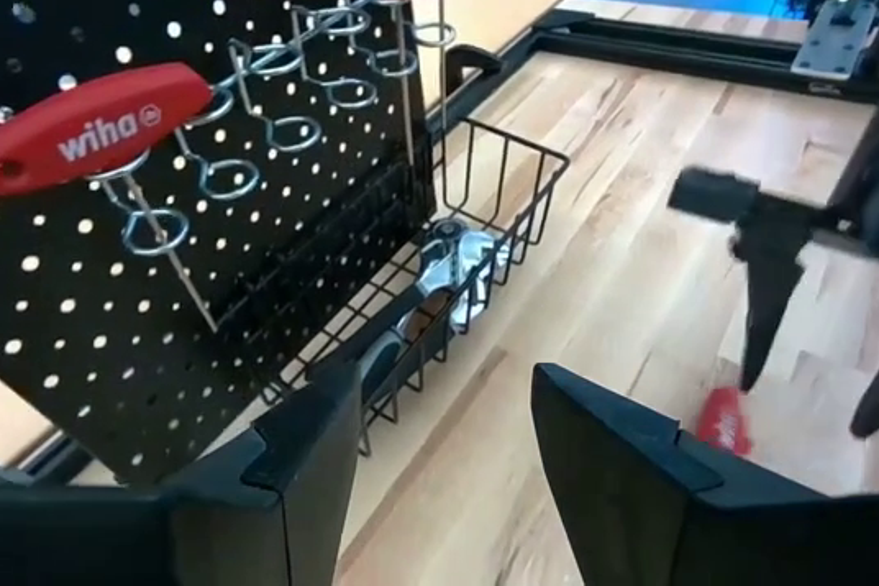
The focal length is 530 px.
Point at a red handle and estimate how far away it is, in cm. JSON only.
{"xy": [722, 417], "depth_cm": 33.0}
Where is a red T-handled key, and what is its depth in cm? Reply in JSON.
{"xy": [91, 141], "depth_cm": 16.9}
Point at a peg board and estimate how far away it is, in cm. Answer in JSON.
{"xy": [17, 307], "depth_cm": 21.7}
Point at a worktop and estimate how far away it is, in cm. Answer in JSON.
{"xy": [609, 160], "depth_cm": 52.2}
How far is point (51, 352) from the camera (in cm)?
23.5
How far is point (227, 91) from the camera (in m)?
0.256
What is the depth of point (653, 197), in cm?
47.6
